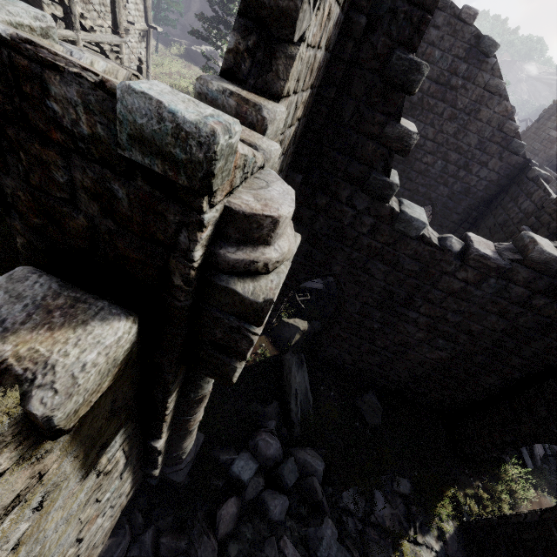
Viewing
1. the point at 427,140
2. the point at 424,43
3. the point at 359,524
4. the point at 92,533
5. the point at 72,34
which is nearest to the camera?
the point at 92,533

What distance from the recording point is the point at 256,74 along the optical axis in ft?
9.10

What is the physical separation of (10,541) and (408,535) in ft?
30.6

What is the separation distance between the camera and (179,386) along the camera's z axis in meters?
3.09

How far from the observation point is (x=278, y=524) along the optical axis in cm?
625

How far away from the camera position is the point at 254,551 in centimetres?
571

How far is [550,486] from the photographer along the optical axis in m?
9.95

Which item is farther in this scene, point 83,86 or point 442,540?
point 442,540

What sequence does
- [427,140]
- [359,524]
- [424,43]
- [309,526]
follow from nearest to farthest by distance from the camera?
1. [309,526]
2. [359,524]
3. [424,43]
4. [427,140]

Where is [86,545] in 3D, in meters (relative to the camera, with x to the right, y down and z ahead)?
(-2.59, 3.59, 3.75)

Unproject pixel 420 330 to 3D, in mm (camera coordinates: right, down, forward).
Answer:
(4147, 1509, 8117)

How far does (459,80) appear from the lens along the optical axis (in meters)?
11.5

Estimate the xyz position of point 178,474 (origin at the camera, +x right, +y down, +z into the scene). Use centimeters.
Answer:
(-208, 409, 581)

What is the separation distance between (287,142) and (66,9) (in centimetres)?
1098

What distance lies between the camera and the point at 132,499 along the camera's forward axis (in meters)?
6.00

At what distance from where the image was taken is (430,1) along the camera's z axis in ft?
14.1

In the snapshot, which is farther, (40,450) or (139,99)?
(40,450)

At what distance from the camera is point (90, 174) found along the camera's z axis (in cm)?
141

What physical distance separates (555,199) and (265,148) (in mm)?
12530

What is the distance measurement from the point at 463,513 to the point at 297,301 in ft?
27.4

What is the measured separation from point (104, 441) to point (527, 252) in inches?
320

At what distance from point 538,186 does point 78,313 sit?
15708 millimetres

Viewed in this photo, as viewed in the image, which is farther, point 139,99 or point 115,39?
point 115,39
